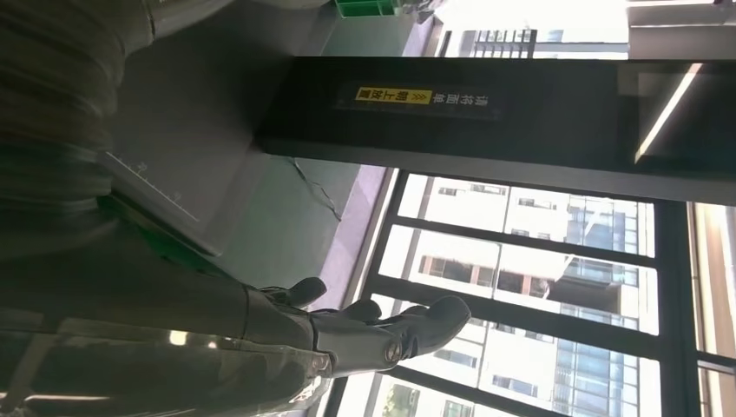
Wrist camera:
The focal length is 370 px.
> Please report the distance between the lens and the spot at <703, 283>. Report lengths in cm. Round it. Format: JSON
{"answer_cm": 220}
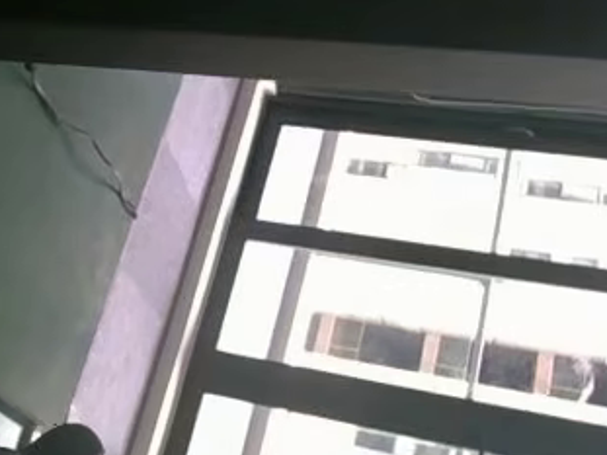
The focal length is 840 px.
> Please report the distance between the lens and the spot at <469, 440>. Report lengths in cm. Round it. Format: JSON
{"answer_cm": 268}
